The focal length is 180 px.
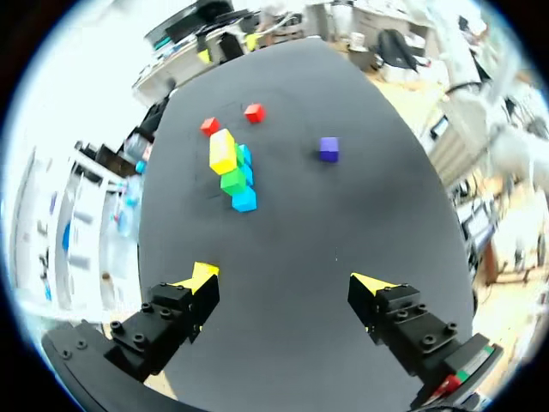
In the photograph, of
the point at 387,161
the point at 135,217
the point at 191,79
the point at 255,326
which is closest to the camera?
the point at 255,326

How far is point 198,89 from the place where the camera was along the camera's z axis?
20.28 inches

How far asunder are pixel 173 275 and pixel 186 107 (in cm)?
53.2

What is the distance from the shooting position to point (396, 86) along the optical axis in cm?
120.9

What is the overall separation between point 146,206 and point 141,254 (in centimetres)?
12.9

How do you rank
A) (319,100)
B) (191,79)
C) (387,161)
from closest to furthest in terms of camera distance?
1. (387,161)
2. (319,100)
3. (191,79)

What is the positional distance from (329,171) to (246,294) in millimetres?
242

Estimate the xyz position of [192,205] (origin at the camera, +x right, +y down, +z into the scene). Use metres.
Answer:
(-0.185, -0.009, 0.339)

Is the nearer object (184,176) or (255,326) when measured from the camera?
(255,326)

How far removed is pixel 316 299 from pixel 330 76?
0.504m

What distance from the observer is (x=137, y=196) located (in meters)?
0.961

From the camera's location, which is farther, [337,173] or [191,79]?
[191,79]

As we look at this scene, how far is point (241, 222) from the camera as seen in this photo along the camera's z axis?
11.78 inches

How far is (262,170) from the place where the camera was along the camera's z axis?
321 mm

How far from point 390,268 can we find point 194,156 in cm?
45.7

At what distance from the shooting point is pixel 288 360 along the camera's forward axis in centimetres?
21.0

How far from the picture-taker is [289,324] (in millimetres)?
231

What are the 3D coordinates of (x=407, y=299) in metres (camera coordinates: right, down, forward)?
(0.057, 0.041, 0.061)

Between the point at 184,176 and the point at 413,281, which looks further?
the point at 184,176

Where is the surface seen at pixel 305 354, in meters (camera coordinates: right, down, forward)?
(0.035, 0.221, 0.208)

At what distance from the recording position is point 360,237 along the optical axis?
246 millimetres

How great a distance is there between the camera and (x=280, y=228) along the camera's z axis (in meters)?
0.280

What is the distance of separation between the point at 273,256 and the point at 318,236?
0.246 ft
